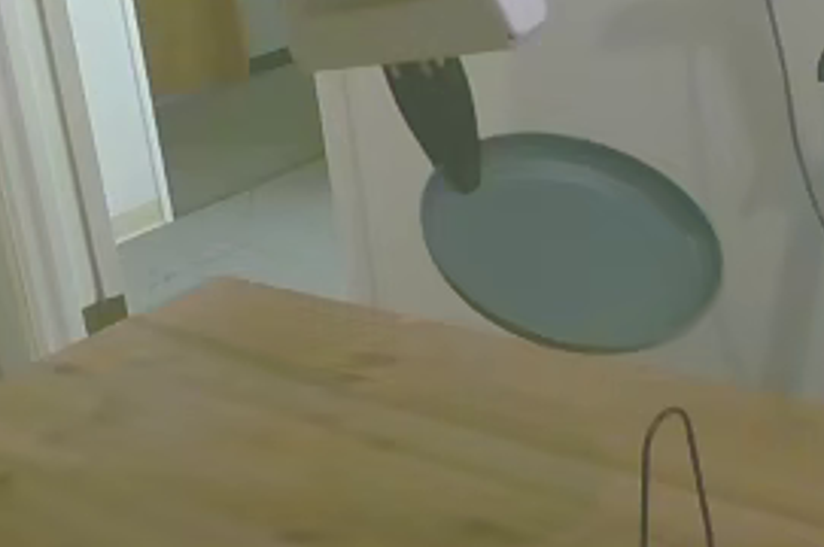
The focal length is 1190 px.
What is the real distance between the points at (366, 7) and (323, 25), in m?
0.05
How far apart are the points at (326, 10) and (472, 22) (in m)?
0.12
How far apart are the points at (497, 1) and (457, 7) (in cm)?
3.3
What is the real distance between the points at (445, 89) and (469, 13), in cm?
7.1
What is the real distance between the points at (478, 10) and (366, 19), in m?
0.09
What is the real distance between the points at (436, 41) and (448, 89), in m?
0.04
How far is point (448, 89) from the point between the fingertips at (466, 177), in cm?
7.1
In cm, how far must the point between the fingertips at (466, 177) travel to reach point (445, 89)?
7.2
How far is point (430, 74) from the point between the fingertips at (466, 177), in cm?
8.2
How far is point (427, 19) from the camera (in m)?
0.72
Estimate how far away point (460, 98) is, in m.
0.76
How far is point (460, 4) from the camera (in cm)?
69.5
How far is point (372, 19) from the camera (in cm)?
74.9
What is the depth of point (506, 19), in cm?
67.6
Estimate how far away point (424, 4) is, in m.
0.71
